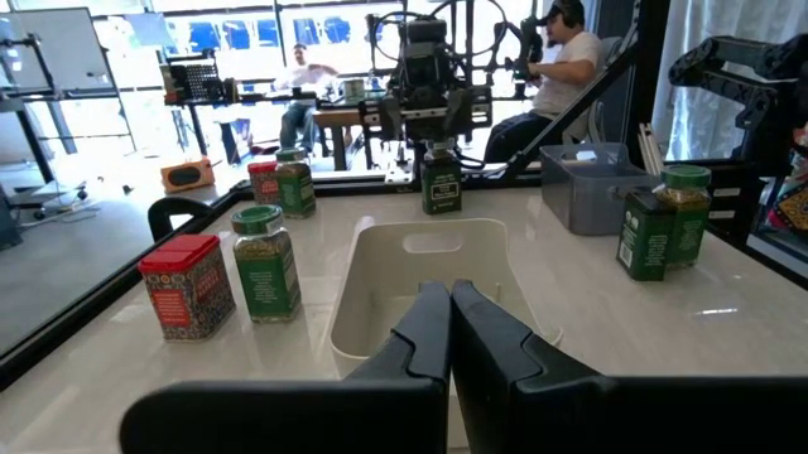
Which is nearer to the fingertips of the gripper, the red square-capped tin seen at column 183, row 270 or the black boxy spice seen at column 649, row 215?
red square-capped tin

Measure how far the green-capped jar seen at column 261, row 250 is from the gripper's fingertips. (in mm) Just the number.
300

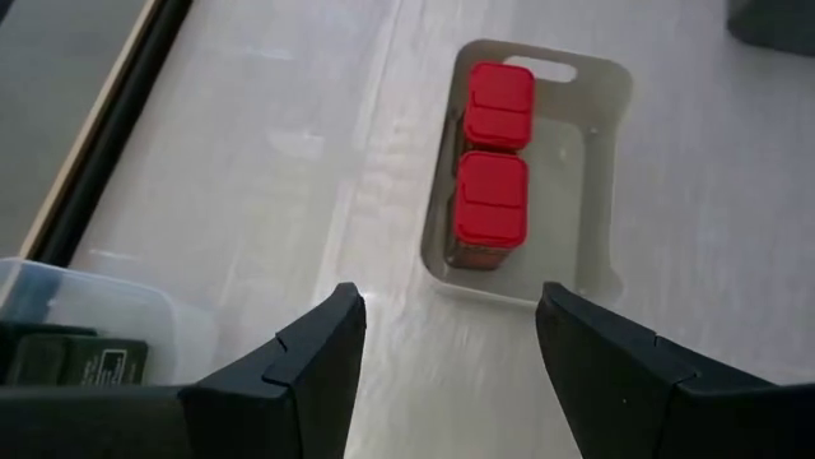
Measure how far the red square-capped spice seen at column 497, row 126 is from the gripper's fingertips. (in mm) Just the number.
207

